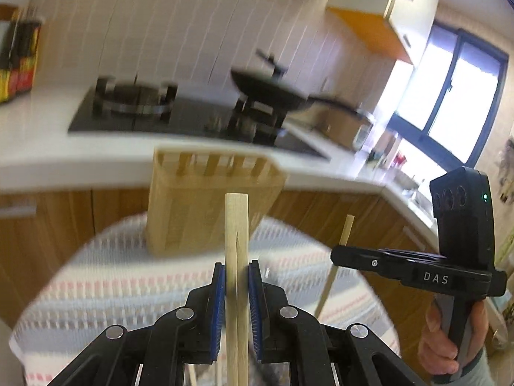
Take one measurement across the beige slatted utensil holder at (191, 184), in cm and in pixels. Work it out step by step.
Actual size ≈ 15.3 cm
Edges: (213, 250), (219, 151)
Apparent size = √((219 - 213)² + (250 - 151)²) = 99 px
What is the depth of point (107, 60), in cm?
57.3
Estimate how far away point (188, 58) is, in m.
0.72
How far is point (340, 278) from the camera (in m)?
0.42
